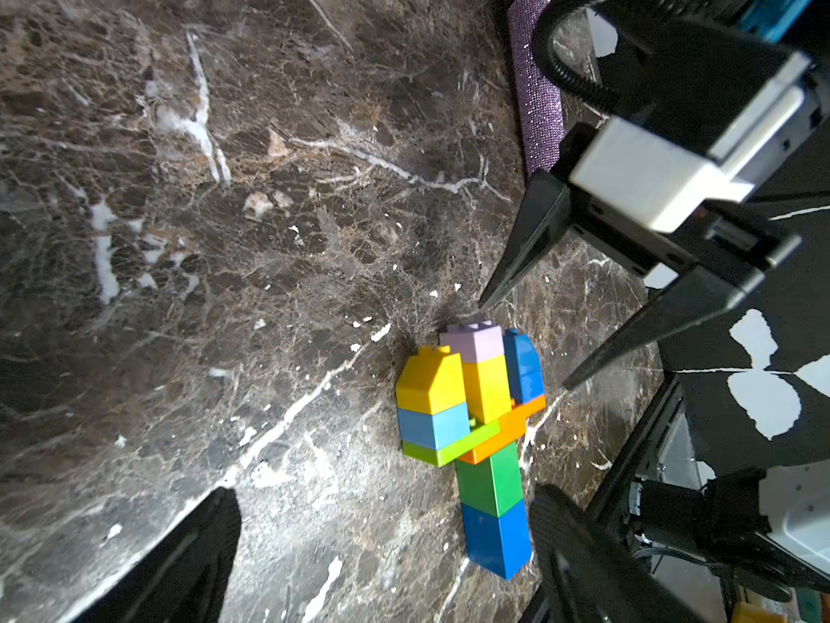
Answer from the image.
distance from camera to the lego bricks at (478, 425) = 0.231 m.
the glittery purple microphone at (538, 92) position wrt fingertips = Right: 0.158 m; up: 0.106 m; forward: 0.334 m.
the lego bricks at (478, 425) sideways distance from gripper = Right: 0.065 m.
